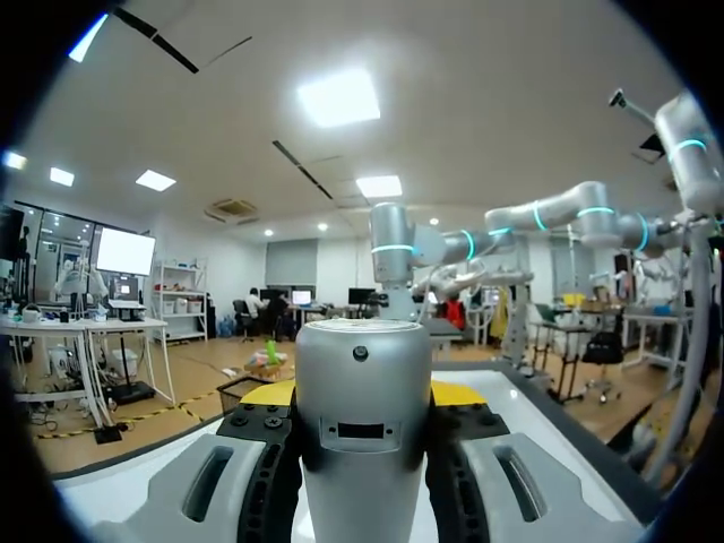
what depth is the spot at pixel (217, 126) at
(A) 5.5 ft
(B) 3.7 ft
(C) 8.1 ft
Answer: A
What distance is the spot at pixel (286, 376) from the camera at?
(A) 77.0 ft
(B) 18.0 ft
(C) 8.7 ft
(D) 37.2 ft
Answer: C
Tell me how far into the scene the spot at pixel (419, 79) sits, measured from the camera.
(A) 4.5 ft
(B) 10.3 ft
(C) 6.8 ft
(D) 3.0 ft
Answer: A
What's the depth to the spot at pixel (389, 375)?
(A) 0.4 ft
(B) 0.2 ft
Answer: B
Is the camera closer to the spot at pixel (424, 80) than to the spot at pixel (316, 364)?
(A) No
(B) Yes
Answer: A
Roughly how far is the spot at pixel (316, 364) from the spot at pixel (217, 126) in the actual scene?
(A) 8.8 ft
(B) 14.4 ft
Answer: A
